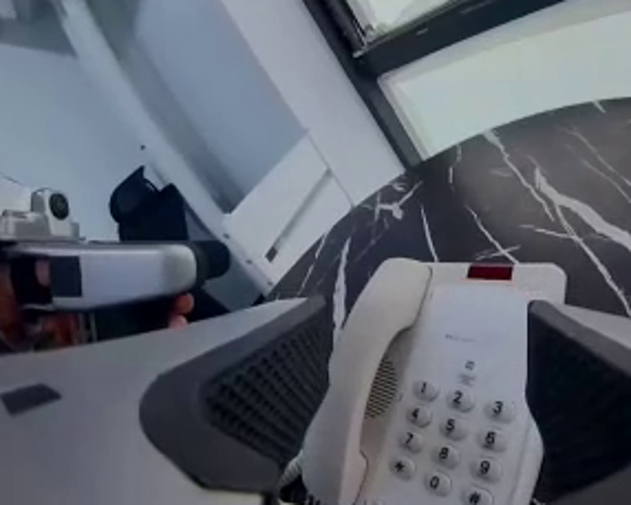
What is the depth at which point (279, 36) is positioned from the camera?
31.58 inches

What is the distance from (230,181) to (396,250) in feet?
4.104

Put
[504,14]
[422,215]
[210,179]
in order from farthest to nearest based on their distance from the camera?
[210,179] > [504,14] > [422,215]

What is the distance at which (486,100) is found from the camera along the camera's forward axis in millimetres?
783

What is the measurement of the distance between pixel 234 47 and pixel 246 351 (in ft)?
3.105

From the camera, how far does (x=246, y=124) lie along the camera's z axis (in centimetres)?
107.1

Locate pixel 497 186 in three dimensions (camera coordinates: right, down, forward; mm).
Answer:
(238, -79, 393)

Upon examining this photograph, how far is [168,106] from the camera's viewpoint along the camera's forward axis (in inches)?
54.98

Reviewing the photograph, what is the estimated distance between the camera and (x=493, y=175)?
41.5 cm

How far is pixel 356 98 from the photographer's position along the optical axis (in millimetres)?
967

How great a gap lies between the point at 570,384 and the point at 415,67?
995mm

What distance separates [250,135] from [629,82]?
114.1 cm

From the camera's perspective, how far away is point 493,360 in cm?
20.2

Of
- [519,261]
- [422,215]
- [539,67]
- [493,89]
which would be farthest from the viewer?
[493,89]

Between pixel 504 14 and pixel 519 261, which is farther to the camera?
pixel 504 14

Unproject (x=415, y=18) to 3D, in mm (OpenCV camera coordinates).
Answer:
(240, -619, 717)

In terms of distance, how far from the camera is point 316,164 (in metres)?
0.809

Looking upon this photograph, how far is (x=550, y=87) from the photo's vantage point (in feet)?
2.049

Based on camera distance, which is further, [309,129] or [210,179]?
[210,179]

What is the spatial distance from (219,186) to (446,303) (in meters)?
1.413

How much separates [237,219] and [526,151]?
0.503 metres

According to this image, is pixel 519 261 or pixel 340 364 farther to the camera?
pixel 519 261

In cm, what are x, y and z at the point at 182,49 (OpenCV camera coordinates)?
(-49.5, -64.1, 102.0)
